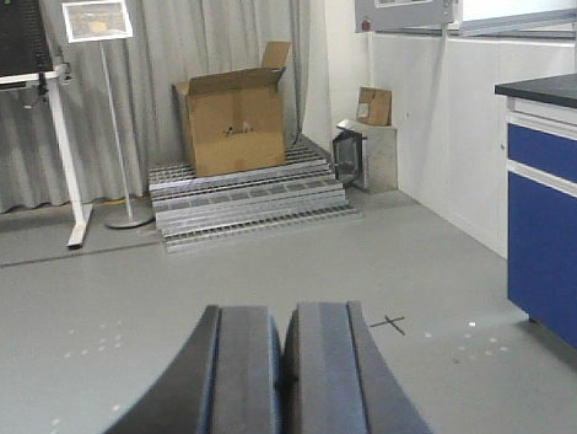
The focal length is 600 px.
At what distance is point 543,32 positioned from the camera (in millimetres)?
1991

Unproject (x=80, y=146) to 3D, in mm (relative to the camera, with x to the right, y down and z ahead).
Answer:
(-1216, -410, 3530)

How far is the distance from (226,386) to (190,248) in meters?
2.77

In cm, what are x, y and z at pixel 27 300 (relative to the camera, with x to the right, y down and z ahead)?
(-104.5, 33.4, 245.0)

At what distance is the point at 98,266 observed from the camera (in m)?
2.72

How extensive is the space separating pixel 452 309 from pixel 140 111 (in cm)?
226.3

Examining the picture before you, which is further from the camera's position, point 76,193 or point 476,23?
point 76,193

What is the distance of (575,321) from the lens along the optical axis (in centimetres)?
164.7

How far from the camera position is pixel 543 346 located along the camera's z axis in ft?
6.05

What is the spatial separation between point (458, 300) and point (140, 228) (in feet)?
5.66

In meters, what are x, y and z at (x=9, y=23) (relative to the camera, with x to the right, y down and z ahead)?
(-1.229, -0.850, 2.645)

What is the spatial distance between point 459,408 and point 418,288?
27.60 inches

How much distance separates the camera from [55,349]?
206.1 cm

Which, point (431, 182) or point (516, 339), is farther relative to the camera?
point (431, 182)

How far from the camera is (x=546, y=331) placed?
6.299 ft

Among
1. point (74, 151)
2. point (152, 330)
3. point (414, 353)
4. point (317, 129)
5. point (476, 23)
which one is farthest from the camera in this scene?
point (317, 129)

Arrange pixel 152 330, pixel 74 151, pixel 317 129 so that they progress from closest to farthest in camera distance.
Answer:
1. pixel 152 330
2. pixel 74 151
3. pixel 317 129

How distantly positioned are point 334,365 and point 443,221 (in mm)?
2883

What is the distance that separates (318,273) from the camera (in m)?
2.45

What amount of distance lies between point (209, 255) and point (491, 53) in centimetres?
144.7

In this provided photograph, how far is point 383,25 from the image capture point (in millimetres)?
2569

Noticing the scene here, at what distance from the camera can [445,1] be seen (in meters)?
2.55

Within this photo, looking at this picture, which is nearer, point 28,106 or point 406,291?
point 406,291
